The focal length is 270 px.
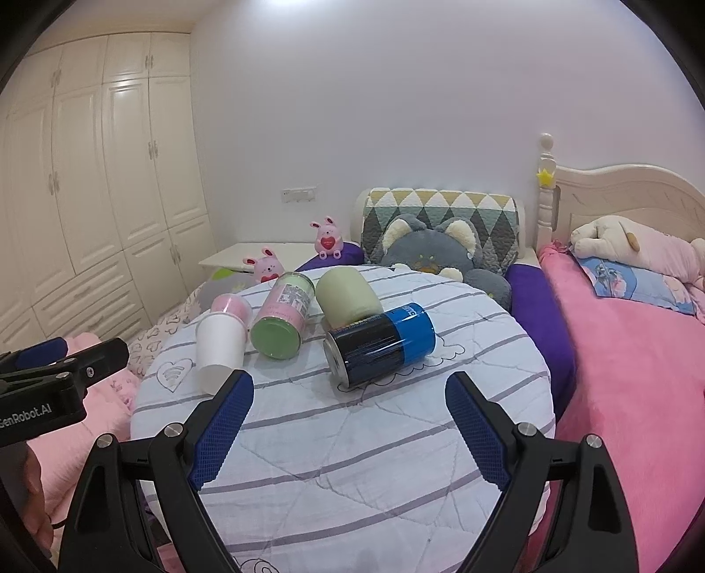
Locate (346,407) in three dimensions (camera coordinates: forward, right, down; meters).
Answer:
(0.255, -0.002, 0.105)

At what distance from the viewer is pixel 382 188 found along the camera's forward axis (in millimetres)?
1170

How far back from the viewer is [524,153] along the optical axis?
2.719 ft

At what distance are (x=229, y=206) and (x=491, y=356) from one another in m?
1.914

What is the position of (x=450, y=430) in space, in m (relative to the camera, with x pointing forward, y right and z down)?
(0.212, 0.091, 0.116)

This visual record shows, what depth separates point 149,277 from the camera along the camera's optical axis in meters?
1.521

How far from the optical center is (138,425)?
22.8 cm

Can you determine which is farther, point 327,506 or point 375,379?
point 375,379

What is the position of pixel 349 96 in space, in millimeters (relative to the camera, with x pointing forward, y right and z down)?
(1032, 3, -981)

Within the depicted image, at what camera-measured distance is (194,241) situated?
1.811m

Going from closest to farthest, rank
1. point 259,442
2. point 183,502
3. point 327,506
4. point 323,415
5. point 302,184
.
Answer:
1. point 183,502
2. point 327,506
3. point 259,442
4. point 323,415
5. point 302,184

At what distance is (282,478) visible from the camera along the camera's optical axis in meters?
0.187

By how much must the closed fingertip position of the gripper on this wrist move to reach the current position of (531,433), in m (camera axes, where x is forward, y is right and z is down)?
(-0.066, 0.056, 0.005)

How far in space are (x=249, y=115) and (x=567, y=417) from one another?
1981 millimetres

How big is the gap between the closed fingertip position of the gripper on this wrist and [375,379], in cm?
16.5

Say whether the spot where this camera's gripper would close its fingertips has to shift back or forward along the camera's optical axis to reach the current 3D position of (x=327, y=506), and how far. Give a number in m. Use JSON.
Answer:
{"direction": "forward", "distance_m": 0.034}

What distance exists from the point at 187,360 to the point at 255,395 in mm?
141

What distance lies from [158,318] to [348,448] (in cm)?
198.5

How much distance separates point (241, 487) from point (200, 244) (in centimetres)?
208.2

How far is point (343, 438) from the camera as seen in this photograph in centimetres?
22.2

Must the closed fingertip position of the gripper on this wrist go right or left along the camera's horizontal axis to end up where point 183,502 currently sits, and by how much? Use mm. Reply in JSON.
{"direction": "left", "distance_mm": 40}

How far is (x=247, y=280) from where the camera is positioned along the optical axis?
122.4 cm

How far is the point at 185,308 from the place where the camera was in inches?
54.51

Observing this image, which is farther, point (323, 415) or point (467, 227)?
point (467, 227)

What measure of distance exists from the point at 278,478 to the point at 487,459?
0.608ft

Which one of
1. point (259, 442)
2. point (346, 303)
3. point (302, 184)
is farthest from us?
point (302, 184)
